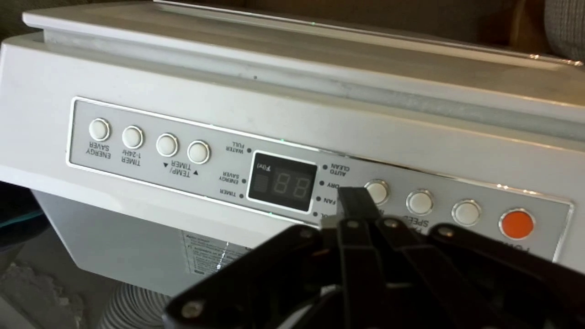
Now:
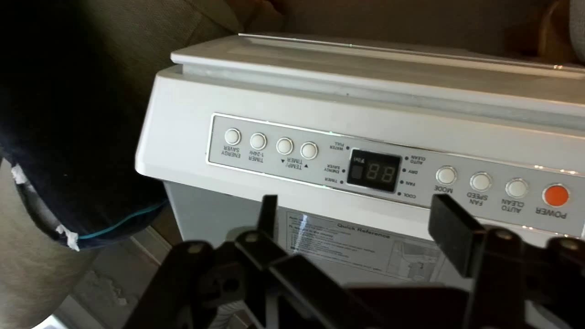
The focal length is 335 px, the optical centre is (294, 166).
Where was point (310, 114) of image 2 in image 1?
[201, 103]
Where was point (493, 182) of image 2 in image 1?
[436, 203]
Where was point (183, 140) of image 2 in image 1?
[38, 133]
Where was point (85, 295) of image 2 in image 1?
[20, 295]
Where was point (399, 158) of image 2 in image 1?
[316, 166]
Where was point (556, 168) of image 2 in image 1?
[519, 188]
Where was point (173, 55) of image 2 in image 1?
[26, 16]
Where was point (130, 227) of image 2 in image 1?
[7, 238]
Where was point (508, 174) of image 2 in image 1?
[456, 193]
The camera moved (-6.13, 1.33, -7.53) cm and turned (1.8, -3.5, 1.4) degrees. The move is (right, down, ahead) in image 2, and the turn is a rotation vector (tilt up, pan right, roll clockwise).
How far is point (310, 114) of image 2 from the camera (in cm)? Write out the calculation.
In image 1: (201, 103)
Lens distortion: small
Without the rotation = (201, 103) rotated by (-1.8, 3.5, -1.4) degrees = (222, 117)
Shift in x = 222 - 310 = -88 px
Pixels from centre = 222 - 294 = -72 px
Depth = (focal length * move right - pixels from centre * move ahead) / shift = (335 * (-6.13) - (-72) * (-7.53)) / (-88) = (-2053.55 - 542.16) / (-88) = -2595.71 / (-88) = 29.5 cm
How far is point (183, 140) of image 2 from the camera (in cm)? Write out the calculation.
In image 1: (38, 133)
Lens distortion: small
Without the rotation = (38, 133) rotated by (-1.8, 3.5, -1.4) degrees = (69, 151)
Shift in x = 69 - 183 = -114 px
Pixels from centre = 69 - 294 = -225 px
Depth = (focal length * move right - pixels from centre * move ahead) / shift = (335 * (-6.13) - (-225) * (-7.53)) / (-114) = (-2053.55 - 1694.25) / (-114) = -3747.8 / (-114) = 32.9 cm
